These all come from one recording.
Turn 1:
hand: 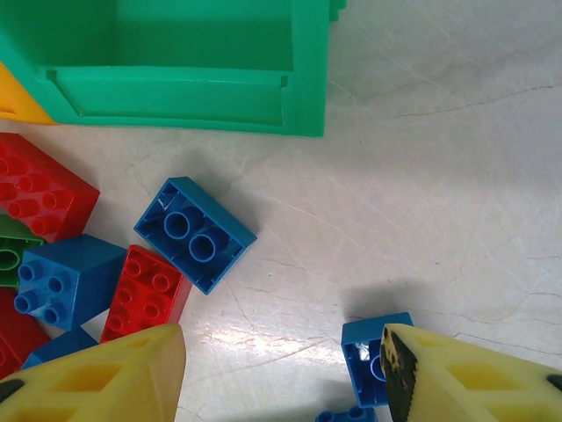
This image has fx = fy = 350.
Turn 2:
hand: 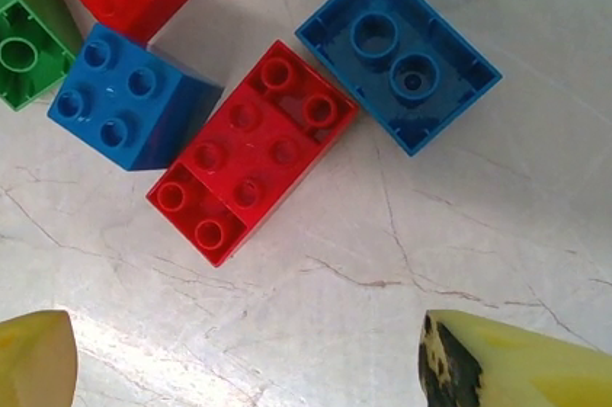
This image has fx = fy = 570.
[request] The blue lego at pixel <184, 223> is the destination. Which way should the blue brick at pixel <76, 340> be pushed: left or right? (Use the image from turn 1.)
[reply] right
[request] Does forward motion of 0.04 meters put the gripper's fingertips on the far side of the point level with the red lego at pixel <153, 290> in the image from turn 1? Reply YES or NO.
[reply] NO
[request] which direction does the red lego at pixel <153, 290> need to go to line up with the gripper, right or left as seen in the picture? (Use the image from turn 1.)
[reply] right
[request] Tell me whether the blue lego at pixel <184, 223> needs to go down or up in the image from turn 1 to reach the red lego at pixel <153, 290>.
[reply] down
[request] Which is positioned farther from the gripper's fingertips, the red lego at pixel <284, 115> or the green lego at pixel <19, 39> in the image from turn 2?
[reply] green lego
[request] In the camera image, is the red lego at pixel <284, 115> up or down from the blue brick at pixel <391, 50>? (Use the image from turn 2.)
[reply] down
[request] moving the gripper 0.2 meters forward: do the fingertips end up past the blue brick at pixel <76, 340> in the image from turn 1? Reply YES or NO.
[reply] YES
